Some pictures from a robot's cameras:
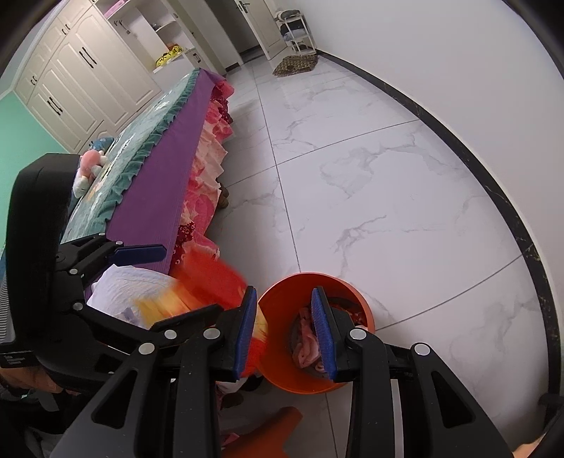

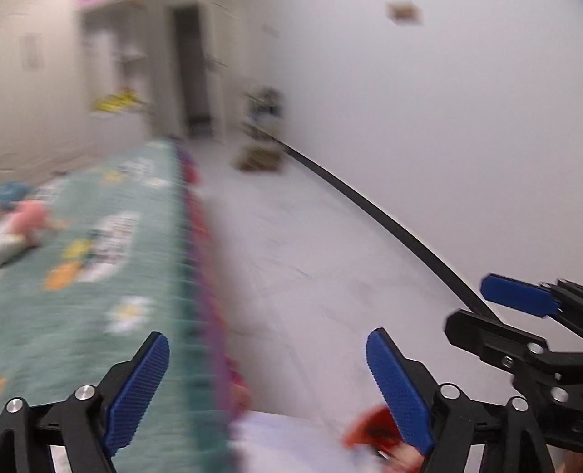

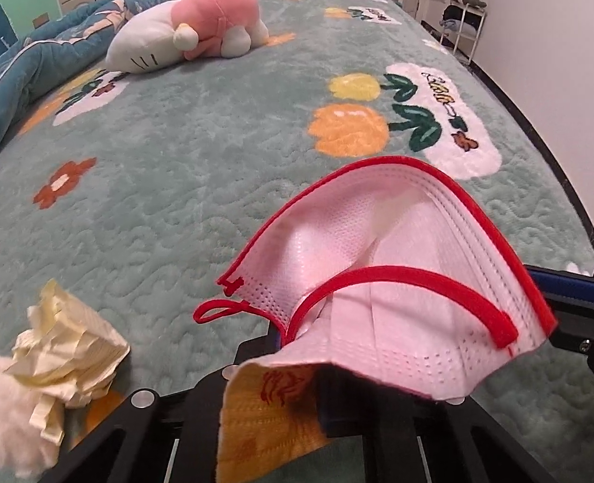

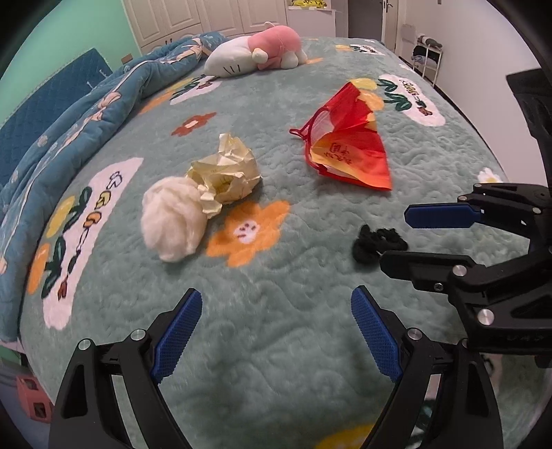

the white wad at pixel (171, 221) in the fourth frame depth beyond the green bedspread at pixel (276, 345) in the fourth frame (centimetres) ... 2.4
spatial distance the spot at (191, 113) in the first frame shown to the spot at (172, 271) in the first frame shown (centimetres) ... 64.9
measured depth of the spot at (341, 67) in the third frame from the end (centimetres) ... 144.3
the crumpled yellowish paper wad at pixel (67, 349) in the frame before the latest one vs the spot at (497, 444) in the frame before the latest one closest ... spot at (497, 444) in the frame before the latest one
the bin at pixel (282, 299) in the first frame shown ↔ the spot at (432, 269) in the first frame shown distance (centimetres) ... 45.2
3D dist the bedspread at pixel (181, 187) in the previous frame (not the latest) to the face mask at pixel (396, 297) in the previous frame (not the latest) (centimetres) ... 19.5
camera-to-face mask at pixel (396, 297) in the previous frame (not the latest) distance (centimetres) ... 7.2
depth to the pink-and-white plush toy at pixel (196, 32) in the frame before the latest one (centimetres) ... 32.9
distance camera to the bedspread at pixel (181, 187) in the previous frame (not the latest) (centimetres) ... 21.7
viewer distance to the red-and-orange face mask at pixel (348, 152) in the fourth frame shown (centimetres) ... 18.4
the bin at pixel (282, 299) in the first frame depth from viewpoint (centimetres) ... 44.5
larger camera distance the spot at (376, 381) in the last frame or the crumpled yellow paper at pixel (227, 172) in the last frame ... crumpled yellow paper at pixel (227, 172) in the last frame
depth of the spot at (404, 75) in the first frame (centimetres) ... 71.5
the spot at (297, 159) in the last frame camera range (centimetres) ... 22.8
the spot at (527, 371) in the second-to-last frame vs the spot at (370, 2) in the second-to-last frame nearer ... spot at (527, 371) in the second-to-last frame
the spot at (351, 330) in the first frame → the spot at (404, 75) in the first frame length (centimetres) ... 120.7
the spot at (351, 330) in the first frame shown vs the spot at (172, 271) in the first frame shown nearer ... spot at (351, 330) in the first frame shown
